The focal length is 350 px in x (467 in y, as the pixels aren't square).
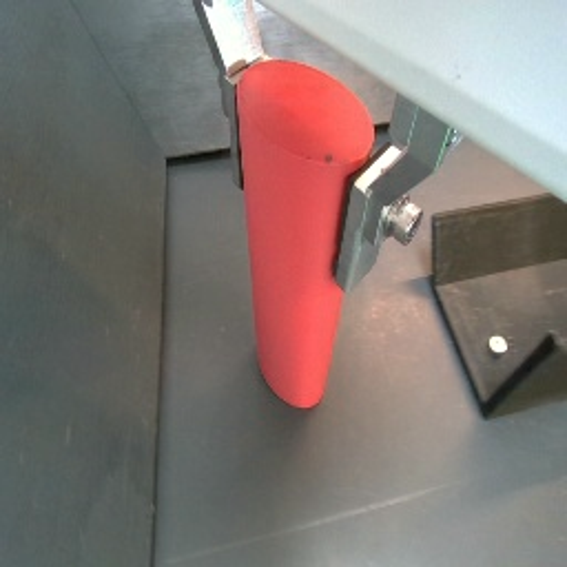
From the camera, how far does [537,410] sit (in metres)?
0.227

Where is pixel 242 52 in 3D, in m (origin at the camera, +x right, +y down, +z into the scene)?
(-0.013, -0.069, 0.135)

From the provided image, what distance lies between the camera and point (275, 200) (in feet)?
0.415

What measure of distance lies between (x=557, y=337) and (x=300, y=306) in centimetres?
12.5

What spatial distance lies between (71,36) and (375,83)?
276 millimetres

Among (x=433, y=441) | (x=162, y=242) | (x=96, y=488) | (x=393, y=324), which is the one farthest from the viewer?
(x=162, y=242)

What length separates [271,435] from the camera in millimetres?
221

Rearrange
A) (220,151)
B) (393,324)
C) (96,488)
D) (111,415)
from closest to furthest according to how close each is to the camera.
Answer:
(96,488) < (111,415) < (393,324) < (220,151)

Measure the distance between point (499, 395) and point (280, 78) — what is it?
18.7 centimetres

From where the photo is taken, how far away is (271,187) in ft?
0.408

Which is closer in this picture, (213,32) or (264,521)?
(213,32)

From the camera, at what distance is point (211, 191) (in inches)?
12.60

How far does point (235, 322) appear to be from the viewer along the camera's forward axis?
0.847 feet

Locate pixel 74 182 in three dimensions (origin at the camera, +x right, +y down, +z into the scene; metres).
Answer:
(-0.138, -0.053, 0.234)

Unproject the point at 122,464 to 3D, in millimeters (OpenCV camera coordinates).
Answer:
(-85, 74, 191)

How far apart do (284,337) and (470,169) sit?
0.259 m

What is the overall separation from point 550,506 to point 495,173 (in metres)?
0.223

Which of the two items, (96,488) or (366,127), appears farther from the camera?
(96,488)

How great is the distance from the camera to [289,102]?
126 mm

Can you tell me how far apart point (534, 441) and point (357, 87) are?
0.876ft

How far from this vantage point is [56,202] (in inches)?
8.60

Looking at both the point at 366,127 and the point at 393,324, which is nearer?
the point at 366,127

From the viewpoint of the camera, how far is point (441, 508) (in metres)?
0.201
